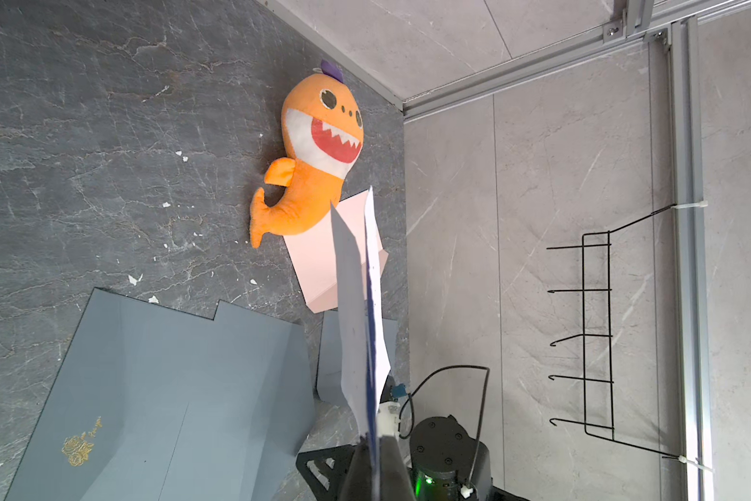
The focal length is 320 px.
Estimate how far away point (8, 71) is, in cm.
23.9
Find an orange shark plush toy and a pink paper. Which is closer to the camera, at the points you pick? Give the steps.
Orange shark plush toy: pixel (321, 117), depth ≈ 39.4 cm
Pink paper: pixel (311, 252), depth ≈ 48.4 cm
Depths: 39.4 < 48.4
Closer to the camera: orange shark plush toy
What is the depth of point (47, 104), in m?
0.256
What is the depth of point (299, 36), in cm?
47.7
